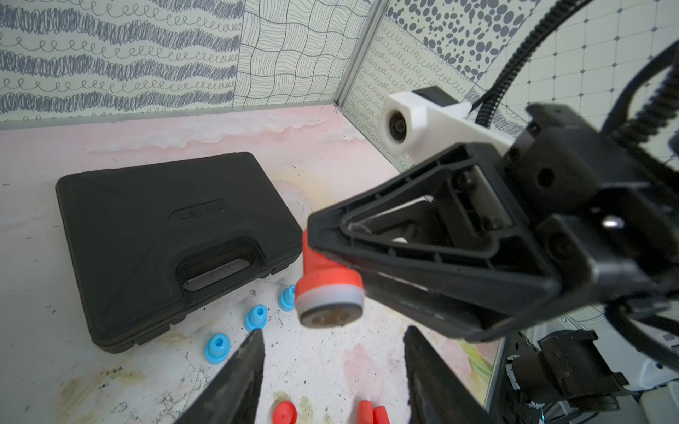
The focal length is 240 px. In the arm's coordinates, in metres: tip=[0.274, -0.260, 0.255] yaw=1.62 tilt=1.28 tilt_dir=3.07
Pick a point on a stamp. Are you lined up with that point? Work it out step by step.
Stamp: at (323, 271)
Spot straight below the gripper: (335, 340)
Gap right in the image: about -0.013 m
Gap up in the image: about 0.014 m
Image right, in the arm's axes = (cos(yaw), sin(yaw)) = (cos(1.62), sin(1.62)) = (-0.049, 0.999)
Image up, in the arm's axes = (-sin(yaw), cos(yaw)) = (-0.999, -0.049)
Move = gap right * image right + gap up * image up = -0.013 * (-0.049, 0.999) + 0.014 * (-0.999, -0.049) = (-0.013, -0.014) m
Target = tip + move = (0.274, -0.260) + (-0.013, -0.014) = (0.261, -0.274) m
Length of the move = sqrt((-0.013)^2 + (-0.014)^2) = 0.019 m
Lined up (within 0.02 m)? 0.019 < 0.02, so yes
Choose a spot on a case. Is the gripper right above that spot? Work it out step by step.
Case: at (165, 235)
Spot straight below the gripper: (335, 340)
Gap right in the image: about -0.135 m
Gap up in the image: about 0.135 m
Image right, in the arm's axes = (cos(yaw), sin(yaw)) = (cos(1.62), sin(1.62)) = (-0.049, 0.999)
Image up, in the arm's axes = (-sin(yaw), cos(yaw)) = (-0.999, -0.049)
Move = gap right * image right + gap up * image up = -0.135 * (-0.049, 0.999) + 0.135 * (-0.999, -0.049) = (-0.128, -0.141) m
Target = tip + move = (0.274, -0.260) + (-0.128, -0.141) = (0.146, -0.401) m
Length of the move = sqrt((-0.128)^2 + (-0.141)^2) = 0.190 m
Lined up (within 0.02 m)? 0.190 >= 0.02, so no
